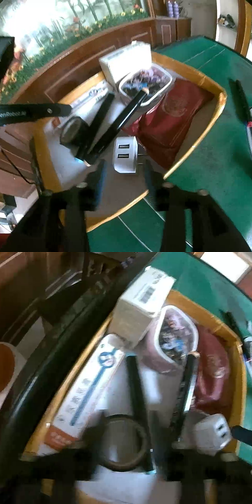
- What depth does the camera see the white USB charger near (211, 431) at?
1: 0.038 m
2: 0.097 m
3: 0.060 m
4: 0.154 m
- 4
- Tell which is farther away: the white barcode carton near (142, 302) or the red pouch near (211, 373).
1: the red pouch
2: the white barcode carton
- 1
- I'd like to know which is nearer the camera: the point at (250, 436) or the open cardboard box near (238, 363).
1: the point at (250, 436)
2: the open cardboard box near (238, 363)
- 1
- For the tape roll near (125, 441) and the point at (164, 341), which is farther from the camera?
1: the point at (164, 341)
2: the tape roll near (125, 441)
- 1
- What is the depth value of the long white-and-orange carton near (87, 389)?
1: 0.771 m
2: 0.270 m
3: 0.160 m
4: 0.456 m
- 3
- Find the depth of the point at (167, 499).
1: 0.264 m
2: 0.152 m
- 2
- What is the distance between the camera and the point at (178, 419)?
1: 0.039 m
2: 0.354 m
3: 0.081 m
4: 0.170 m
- 4
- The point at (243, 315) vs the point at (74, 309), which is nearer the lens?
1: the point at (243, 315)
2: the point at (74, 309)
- 2
